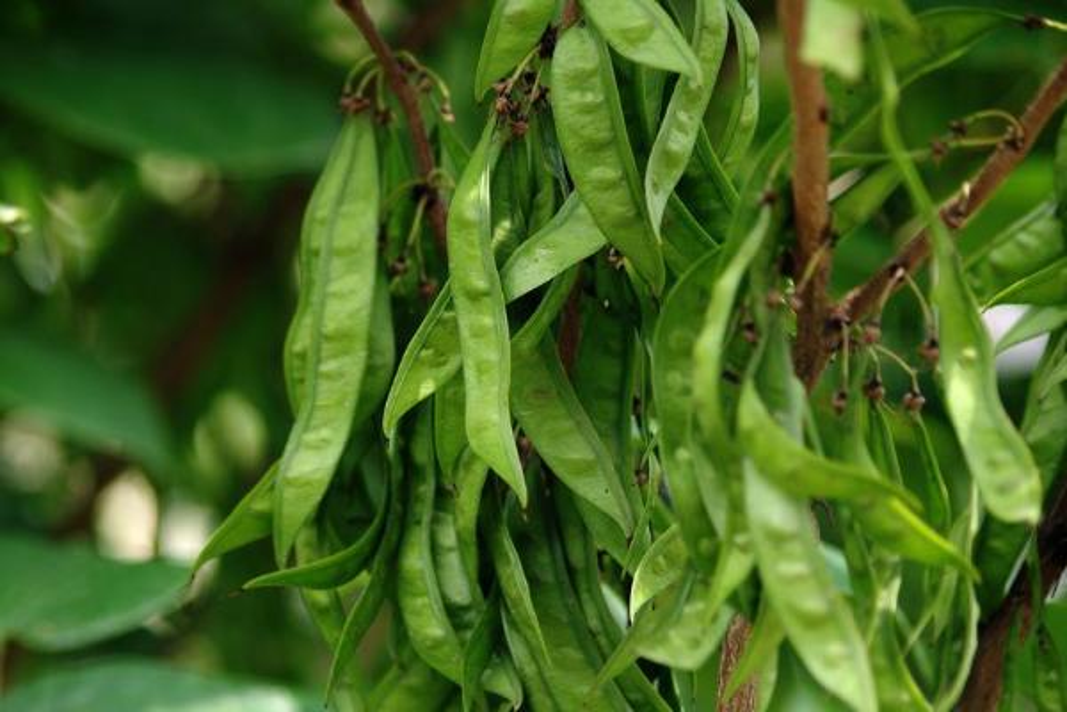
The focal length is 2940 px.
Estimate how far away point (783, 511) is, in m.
0.557
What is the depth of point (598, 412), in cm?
66.7
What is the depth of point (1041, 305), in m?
0.667
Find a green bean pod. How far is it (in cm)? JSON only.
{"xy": [964, 349], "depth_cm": 58.5}
